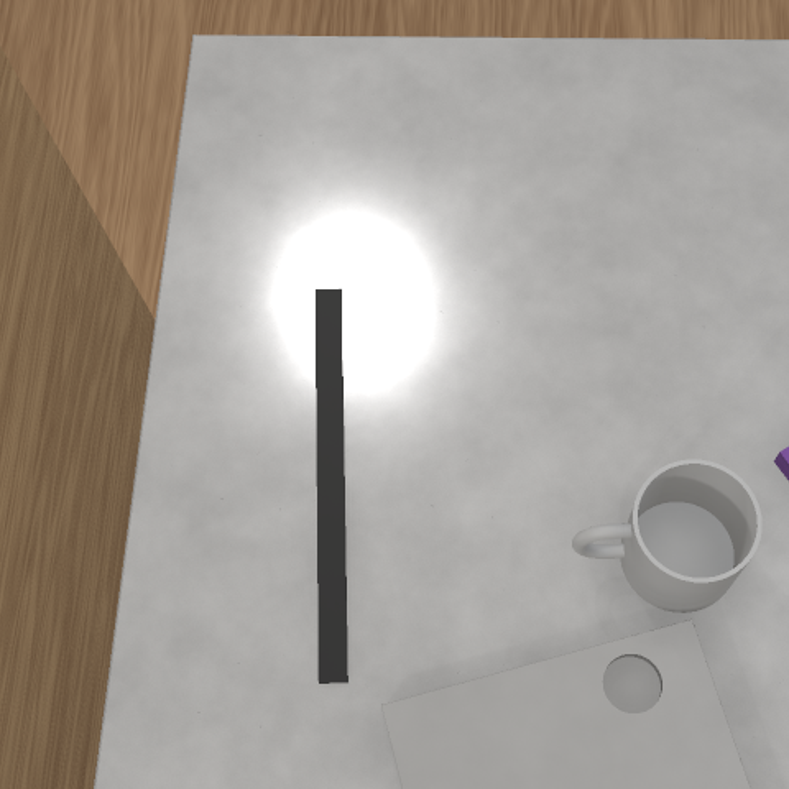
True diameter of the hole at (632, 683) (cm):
4.0
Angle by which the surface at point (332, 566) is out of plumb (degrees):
90
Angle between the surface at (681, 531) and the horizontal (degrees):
0
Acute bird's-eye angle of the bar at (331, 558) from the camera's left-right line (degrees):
88
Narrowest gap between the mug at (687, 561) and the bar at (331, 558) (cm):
16.2
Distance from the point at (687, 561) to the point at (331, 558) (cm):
25.0
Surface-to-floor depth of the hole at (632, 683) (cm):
1.1
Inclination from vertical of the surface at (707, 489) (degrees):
0
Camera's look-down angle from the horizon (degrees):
68
